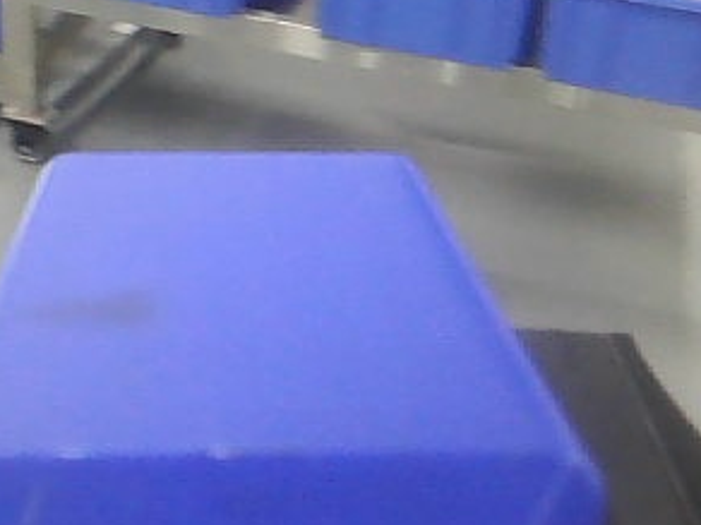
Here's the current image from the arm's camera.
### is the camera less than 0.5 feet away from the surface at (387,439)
yes

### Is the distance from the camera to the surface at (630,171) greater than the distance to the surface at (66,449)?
yes

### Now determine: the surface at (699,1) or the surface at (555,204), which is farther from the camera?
That's the surface at (555,204).

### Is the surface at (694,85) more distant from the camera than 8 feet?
no

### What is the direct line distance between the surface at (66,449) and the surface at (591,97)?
About 5.9 feet.

